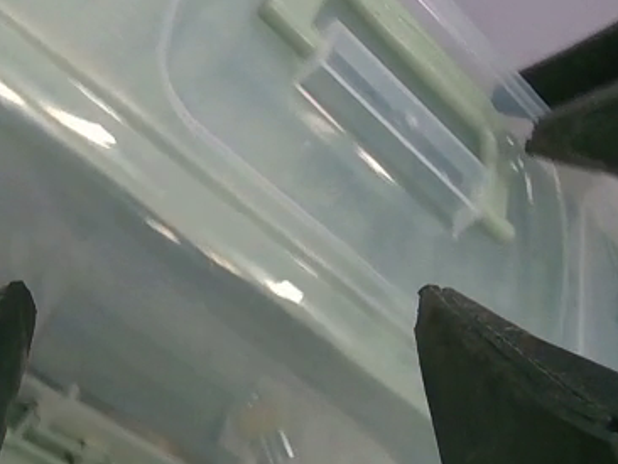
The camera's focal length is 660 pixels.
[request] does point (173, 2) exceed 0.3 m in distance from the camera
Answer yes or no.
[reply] No.
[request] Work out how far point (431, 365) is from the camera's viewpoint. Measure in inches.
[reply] 5 in.
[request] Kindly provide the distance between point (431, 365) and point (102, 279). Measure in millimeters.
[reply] 83 mm.
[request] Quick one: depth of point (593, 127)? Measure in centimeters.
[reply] 24 cm.
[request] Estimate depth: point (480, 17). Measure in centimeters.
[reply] 63 cm.
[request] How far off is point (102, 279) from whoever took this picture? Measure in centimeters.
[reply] 16 cm.
